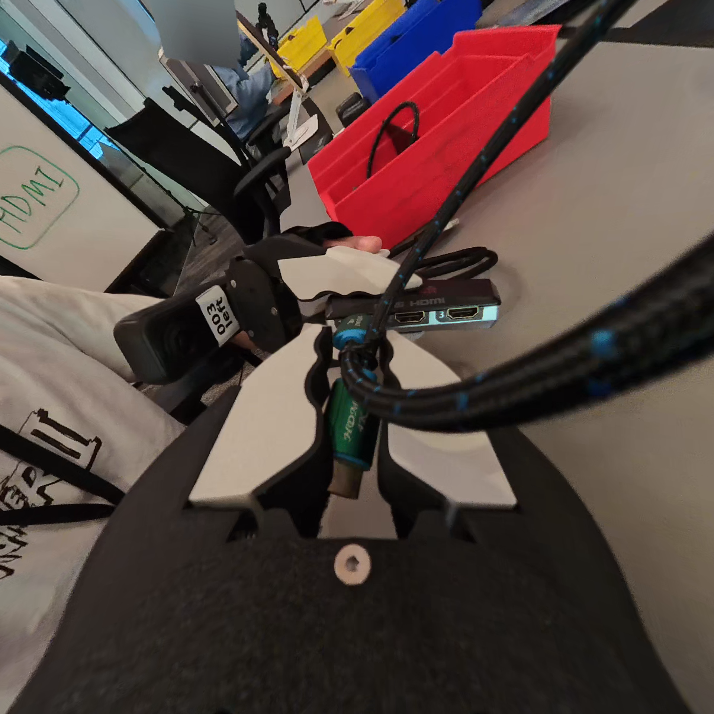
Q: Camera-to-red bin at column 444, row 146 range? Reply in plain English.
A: The depth is 0.343 metres.
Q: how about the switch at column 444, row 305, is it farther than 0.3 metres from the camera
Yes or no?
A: no
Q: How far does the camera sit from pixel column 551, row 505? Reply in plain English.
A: Depth: 0.062 metres.
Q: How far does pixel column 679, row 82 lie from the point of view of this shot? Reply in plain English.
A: 0.313 metres or so.
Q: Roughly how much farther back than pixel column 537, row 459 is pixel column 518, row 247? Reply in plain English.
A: Close to 0.243 metres.
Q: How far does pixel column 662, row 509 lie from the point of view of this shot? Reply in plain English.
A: The camera is 0.170 metres from pixel column 662, row 509.
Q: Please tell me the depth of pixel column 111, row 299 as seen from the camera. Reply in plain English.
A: 0.382 metres.
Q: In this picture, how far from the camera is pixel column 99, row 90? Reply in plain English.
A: Maybe 3.636 metres.
